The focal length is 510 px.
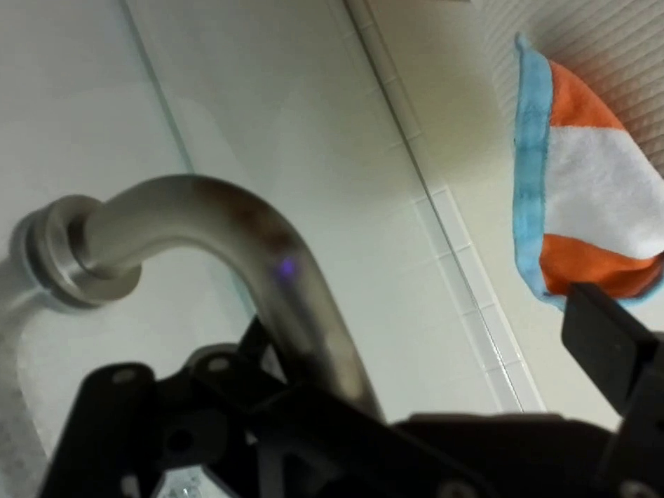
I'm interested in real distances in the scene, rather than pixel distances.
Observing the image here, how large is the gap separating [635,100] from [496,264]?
574mm

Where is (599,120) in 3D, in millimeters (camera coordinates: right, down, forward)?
(185, -89, 357)

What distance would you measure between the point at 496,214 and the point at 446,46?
306 mm

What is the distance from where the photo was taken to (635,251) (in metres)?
0.374

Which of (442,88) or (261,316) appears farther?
(442,88)

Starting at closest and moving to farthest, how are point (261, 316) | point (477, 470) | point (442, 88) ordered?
1. point (477, 470)
2. point (261, 316)
3. point (442, 88)

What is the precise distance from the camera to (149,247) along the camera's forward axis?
138 mm

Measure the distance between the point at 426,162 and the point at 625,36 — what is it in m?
0.576

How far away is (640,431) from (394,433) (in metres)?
0.040

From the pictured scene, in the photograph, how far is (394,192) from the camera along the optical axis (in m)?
0.914

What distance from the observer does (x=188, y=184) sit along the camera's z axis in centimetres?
13.3

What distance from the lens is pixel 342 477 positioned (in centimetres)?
8.0

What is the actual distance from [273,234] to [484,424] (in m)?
0.065

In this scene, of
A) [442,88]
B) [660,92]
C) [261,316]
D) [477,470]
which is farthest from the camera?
[442,88]

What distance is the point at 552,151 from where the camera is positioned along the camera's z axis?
0.370 m

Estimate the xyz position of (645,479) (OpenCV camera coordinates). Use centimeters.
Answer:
(4.4, 3.2, 7.2)

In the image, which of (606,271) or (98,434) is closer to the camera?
(98,434)

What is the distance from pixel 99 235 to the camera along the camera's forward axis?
0.138 m

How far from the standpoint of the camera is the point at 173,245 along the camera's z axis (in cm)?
13.7

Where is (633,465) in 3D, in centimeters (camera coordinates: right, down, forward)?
(4.4, 3.1, 7.4)

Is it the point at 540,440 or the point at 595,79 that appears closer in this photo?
the point at 540,440

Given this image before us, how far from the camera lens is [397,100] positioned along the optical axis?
3.074 ft

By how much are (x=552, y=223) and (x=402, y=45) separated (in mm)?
628
